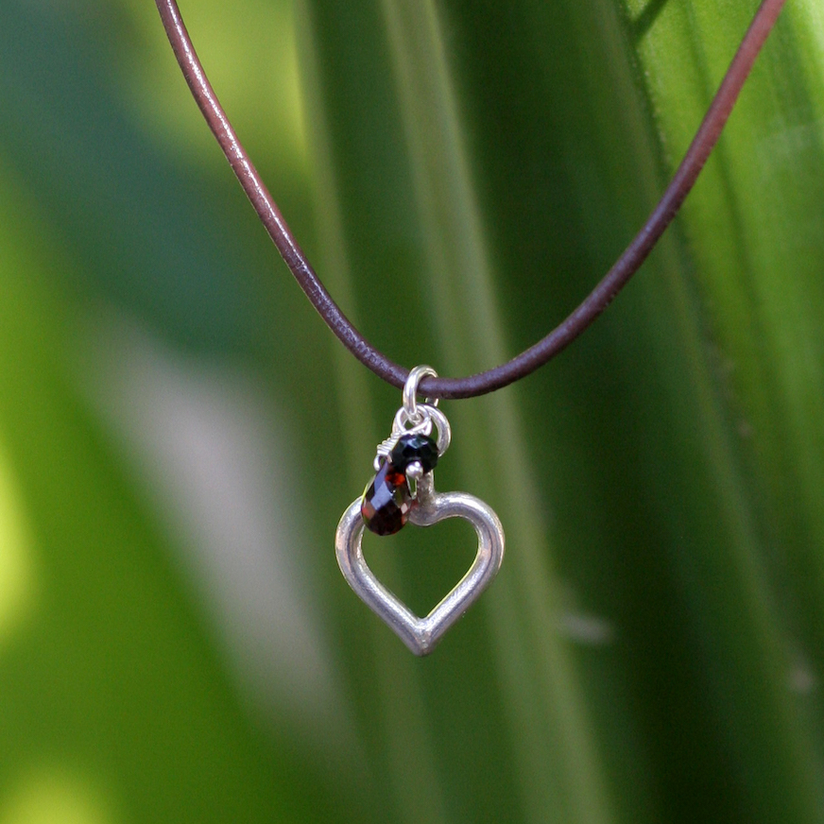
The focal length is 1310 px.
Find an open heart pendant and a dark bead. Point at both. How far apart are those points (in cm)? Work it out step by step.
Open heart pendant: pixel (420, 508), depth ≈ 12.5 cm
Dark bead: pixel (386, 501), depth ≈ 12.0 cm
Difference in the image plane ≈ 0.3 cm
Depth difference = 12.5 - 12.0 = 0.5 cm
Distance = sqrt(difference in the image plane^2 + depth difference^2) = sqrt(0.3^2 + 0.5^2) = 0.6 cm
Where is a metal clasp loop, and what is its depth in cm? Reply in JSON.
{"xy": [413, 393], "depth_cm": 12.3}
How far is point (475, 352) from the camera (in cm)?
16.0
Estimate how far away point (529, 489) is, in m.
0.158
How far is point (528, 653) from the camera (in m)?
0.159
